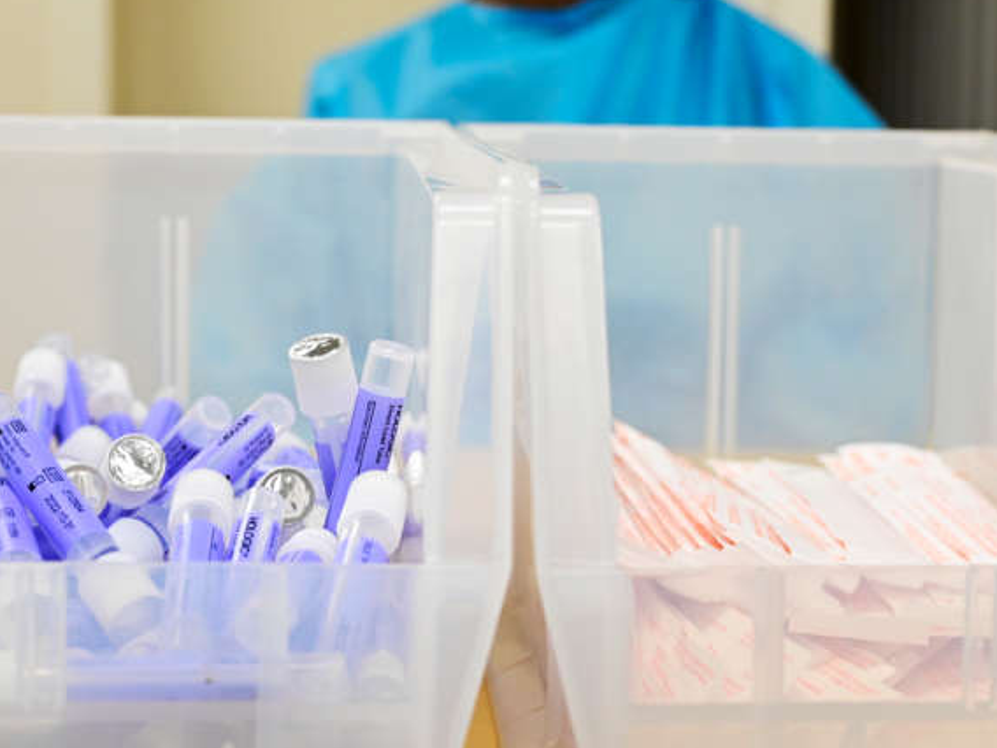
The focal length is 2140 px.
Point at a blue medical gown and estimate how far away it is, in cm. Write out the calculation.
Position in the image: (588, 64)
Edge pixels: (318, 64), (850, 85)
Apparent size = √((850 − 318)² + (85 − 64)²) = 532 px
Physical size ≈ 41.0 cm
Distance from the camera = focal length × physical size ÷ apparent size = 2140 × 41.0 ÷ 532 = 164.9 cm
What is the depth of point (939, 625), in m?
0.818
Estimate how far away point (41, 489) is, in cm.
87.1
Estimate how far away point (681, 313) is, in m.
1.141
